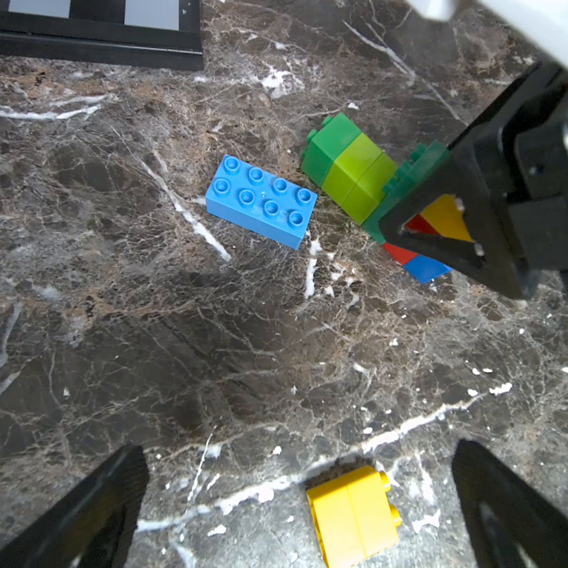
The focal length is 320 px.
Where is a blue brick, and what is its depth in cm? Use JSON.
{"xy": [251, 198], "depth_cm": 19.3}
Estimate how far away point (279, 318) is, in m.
0.198
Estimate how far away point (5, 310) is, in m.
0.170
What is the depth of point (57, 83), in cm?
21.3
